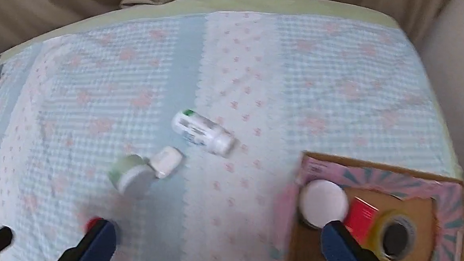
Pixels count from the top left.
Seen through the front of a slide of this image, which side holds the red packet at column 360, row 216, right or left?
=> right
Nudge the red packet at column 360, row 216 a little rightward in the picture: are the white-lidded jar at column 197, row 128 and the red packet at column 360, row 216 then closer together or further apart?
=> further apart
